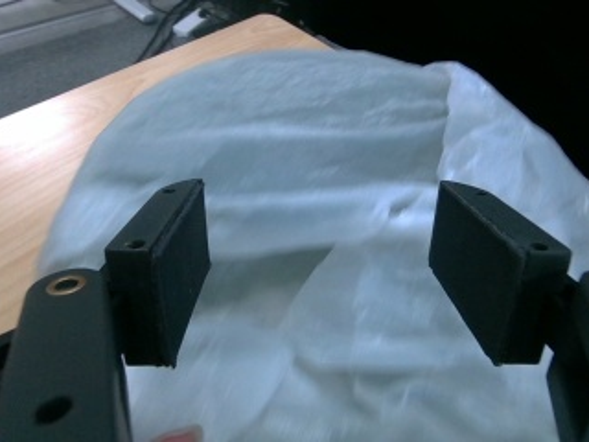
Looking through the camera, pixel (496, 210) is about 93 mm away.
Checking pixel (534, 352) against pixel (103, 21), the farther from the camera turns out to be pixel (103, 21).
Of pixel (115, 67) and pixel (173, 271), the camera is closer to pixel (173, 271).
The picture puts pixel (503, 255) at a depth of 81 mm.
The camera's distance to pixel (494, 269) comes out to 85 mm.
